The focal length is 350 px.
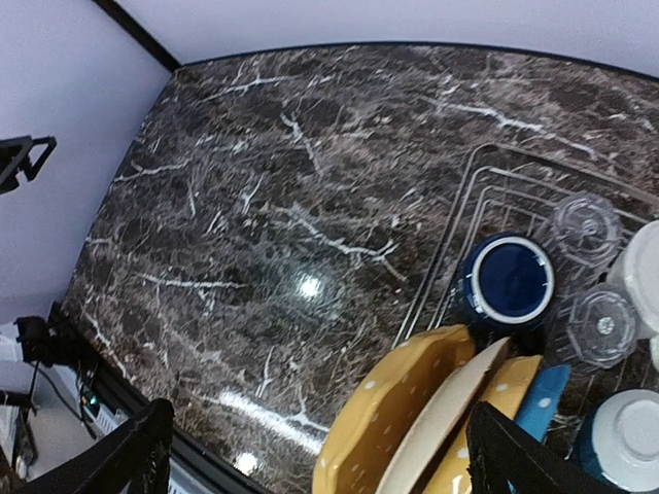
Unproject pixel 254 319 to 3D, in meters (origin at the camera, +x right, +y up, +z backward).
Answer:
(-0.087, -0.097, -0.463)

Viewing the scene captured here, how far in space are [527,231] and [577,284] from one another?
14.0 cm

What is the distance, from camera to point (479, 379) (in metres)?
0.178

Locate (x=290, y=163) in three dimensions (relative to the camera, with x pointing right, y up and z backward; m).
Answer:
(-0.044, 0.129, -0.529)

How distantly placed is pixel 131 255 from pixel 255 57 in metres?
0.490

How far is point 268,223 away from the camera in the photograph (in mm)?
507

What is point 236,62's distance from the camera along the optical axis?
2.317 ft

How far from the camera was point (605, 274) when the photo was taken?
22.1cm

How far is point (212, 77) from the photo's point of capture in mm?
725

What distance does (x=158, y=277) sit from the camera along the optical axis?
571 millimetres

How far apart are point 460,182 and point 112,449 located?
1.414 feet

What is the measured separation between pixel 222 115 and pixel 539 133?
1.828 ft

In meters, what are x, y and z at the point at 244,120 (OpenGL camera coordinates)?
(-0.139, 0.234, -0.613)

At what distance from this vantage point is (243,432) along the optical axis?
41.3 centimetres

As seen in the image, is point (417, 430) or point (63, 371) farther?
point (63, 371)

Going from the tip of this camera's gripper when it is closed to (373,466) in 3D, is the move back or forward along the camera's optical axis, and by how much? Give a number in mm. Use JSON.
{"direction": "forward", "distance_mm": 99}

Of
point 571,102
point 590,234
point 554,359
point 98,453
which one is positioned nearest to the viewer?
point 98,453

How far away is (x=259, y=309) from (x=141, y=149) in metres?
0.545

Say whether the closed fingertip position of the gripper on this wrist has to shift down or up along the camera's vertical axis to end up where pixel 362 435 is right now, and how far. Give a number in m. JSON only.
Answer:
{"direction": "down", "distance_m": 0.057}

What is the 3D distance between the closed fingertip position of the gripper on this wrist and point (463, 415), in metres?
0.122

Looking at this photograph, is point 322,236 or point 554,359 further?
point 322,236

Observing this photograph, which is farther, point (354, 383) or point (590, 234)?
point (354, 383)

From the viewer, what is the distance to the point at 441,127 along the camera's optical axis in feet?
1.461

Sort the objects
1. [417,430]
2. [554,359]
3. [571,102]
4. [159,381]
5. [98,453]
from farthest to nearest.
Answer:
[159,381], [571,102], [554,359], [417,430], [98,453]

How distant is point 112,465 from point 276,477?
1.295 feet

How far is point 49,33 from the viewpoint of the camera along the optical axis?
0.542m

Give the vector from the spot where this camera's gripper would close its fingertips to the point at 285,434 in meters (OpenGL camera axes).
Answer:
(-0.042, -0.178, -0.298)
